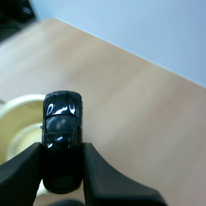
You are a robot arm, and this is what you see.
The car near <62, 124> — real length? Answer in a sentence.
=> The overall length of the car near <62, 124> works out to 7.1 centimeters.
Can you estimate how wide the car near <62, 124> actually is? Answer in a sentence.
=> To fit around the car near <62, 124>, the fingers should spread 2.8 centimeters.
